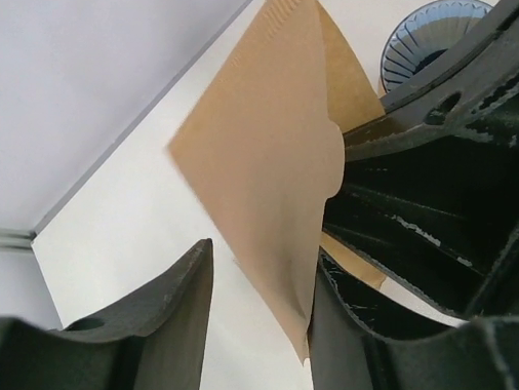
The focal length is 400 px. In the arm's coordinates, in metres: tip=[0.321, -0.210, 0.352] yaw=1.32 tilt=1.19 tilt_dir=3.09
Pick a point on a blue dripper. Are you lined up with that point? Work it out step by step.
Blue dripper: at (434, 32)
Where the gripper would land if it went straight down: (256, 248)
Offset right in the picture ≈ 0.072 m
Offset up in the picture ≈ 0.199 m
Picture right, in the arm's axes = (cos(yaw), sin(yaw)) = (cos(1.32), sin(1.32)) = (0.248, 0.969)
Picture up, in the arm's axes = (-sin(yaw), cos(yaw)) = (-0.969, 0.248)
Move = offset right × picture right + offset up × picture up = 0.072 × (0.248, 0.969) + 0.199 × (-0.969, 0.248) = (-0.175, 0.119) m
Target = tip + move = (0.321, -0.210) + (-0.175, 0.119) = (0.146, -0.091) m
Length of the move = √((-0.175)² + 0.119²) = 0.212 m
Lined up (within 0.02 m)? 0.212 ≥ 0.02, so no
